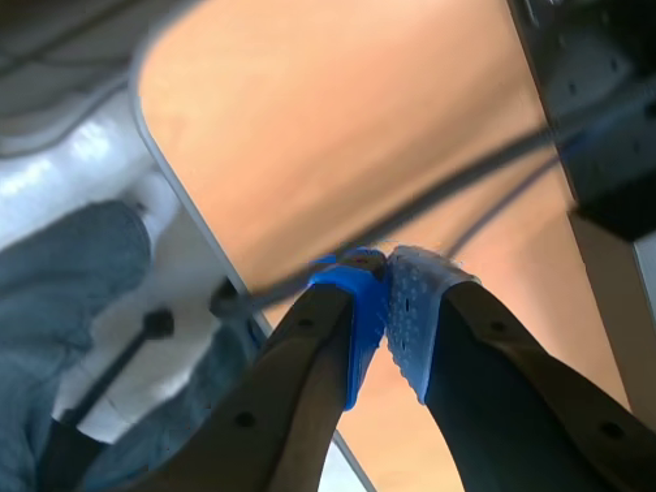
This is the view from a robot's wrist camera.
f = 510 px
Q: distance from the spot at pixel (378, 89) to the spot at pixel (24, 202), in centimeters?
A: 94.2
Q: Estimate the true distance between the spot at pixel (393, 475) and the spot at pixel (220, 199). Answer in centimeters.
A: 27.5
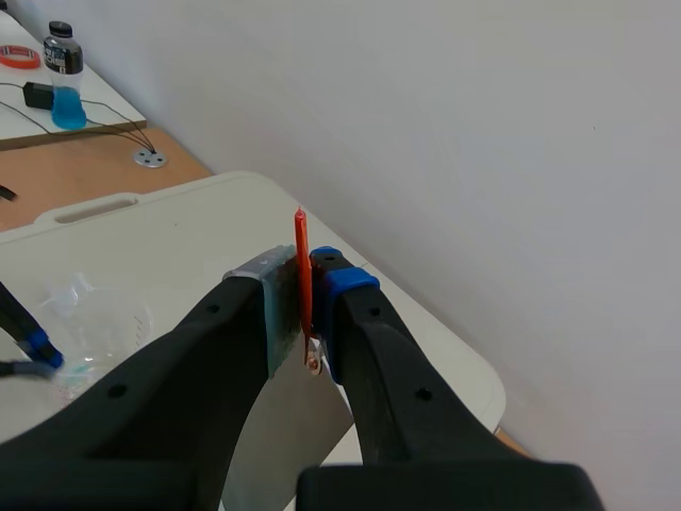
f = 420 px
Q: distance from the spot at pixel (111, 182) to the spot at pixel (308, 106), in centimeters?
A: 45.8
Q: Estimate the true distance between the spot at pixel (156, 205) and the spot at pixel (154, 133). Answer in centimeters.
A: 58.1
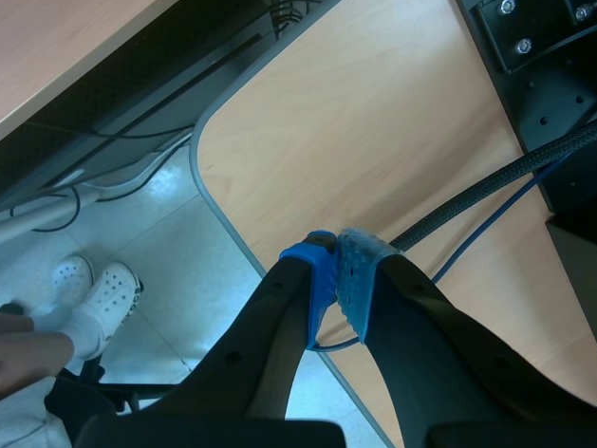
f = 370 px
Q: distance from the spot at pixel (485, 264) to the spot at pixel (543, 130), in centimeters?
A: 12.2
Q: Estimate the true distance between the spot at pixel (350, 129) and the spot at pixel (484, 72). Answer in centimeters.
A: 11.3
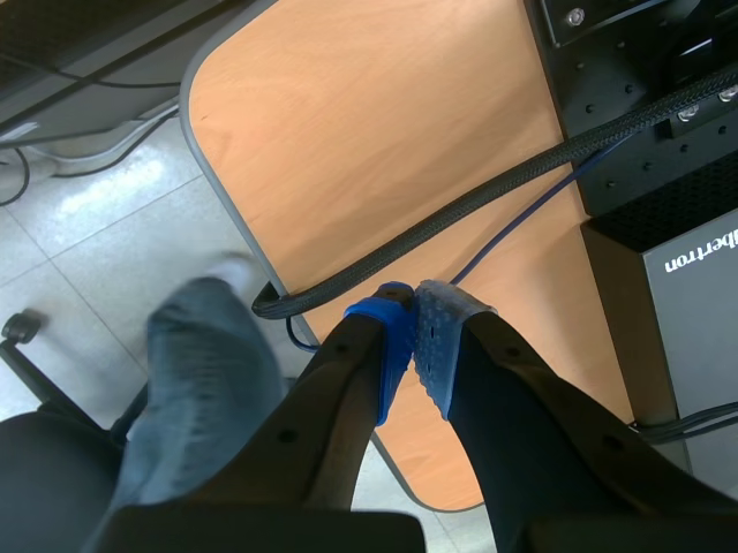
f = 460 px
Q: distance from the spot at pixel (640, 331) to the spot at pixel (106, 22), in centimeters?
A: 53.3
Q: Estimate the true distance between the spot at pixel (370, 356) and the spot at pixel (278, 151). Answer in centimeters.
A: 25.3
